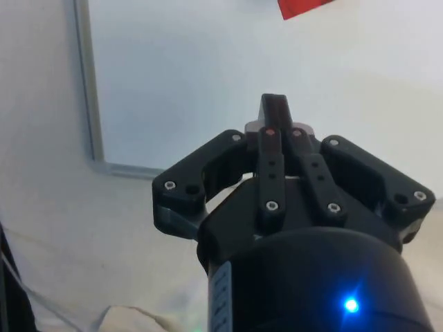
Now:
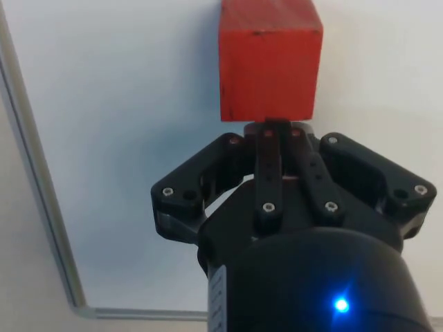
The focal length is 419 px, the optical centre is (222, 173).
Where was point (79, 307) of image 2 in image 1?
[93, 165]
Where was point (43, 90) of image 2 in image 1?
out of view
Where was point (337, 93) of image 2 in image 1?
out of view
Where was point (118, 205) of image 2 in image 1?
[146, 43]
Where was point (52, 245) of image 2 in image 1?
[75, 88]
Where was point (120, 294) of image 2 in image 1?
[136, 152]
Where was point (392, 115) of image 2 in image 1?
out of view
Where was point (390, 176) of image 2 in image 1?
moved
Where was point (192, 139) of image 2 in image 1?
out of view
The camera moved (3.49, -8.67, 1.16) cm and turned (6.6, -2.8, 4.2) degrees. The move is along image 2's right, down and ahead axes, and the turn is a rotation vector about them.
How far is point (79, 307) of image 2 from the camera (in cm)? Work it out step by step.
Match in image 1: (93, 165)
Lens distortion: small
Without the rotation = (93, 165) rotated by (-6.6, 2.8, -4.2) degrees = (116, 222)
Parallax in y = 222 - 307 = -85 px
Pixels from centre = 222 - 173 = 49 px
Depth = (focal length * move down - pixels from centre * move ahead) / parallax = (419 * (-8.67) - 49 * 1.16) / (-85) = (-3632.73 - 56.84) / (-85) = -3689.57 / (-85) = 43.4 cm
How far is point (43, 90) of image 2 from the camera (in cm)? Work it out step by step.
Match in image 1: out of view, so can't triangulate
Depth by eye ≈ 27.9 cm
